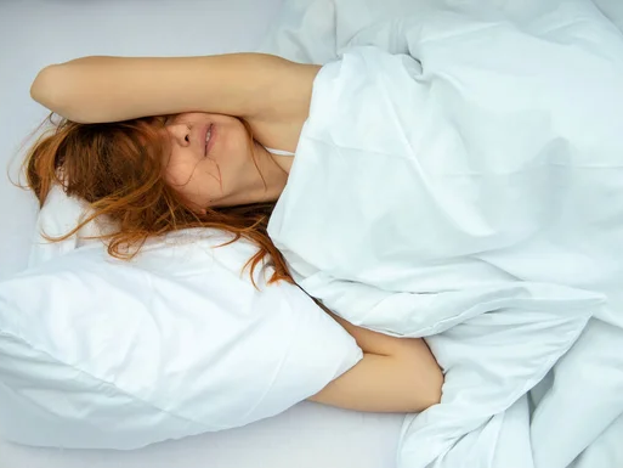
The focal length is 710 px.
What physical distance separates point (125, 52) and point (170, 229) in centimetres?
40

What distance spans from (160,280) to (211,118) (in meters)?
0.23

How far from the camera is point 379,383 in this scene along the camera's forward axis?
0.97 meters

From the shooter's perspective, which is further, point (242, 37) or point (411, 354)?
point (242, 37)

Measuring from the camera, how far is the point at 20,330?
873 mm

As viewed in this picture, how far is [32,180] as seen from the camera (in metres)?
1.09

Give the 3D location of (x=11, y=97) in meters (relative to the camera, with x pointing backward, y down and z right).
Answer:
(-1.20, -0.23, -0.50)

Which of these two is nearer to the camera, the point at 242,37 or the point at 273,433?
the point at 273,433

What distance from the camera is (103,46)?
125 cm

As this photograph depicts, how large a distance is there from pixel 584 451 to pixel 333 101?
553mm

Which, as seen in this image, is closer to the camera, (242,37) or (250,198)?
(250,198)

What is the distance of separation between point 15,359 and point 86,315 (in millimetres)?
97

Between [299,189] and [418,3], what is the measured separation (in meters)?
0.37

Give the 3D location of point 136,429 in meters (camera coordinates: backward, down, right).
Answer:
(-0.90, 0.24, -0.22)

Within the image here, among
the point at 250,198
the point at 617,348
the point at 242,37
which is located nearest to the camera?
the point at 617,348

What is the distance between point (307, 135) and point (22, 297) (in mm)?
413

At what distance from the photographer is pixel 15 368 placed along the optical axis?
881mm

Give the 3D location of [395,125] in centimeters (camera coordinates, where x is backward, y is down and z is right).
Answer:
(-92, -14, 11)

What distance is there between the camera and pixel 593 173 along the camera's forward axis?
841 millimetres

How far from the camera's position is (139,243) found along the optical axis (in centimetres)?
101

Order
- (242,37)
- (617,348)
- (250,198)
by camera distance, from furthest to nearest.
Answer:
(242,37), (250,198), (617,348)

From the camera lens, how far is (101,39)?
49.5 inches

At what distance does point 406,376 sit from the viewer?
38.2 inches
